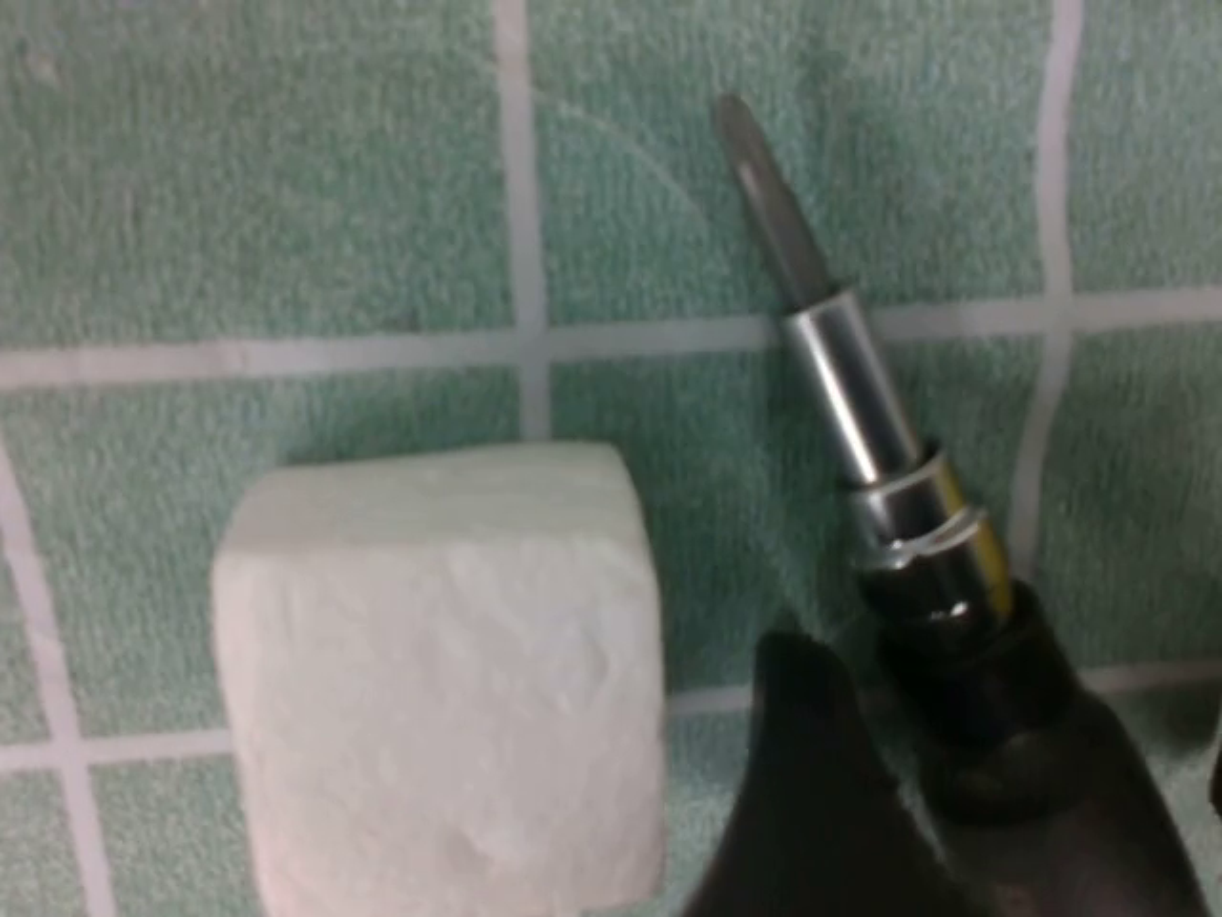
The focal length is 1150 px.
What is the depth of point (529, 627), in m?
0.089
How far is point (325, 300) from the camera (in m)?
0.104
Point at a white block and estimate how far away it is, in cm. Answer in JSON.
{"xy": [440, 635], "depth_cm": 8.9}
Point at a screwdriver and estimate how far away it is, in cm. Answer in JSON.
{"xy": [1054, 826], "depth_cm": 10.9}
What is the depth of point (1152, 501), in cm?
12.0
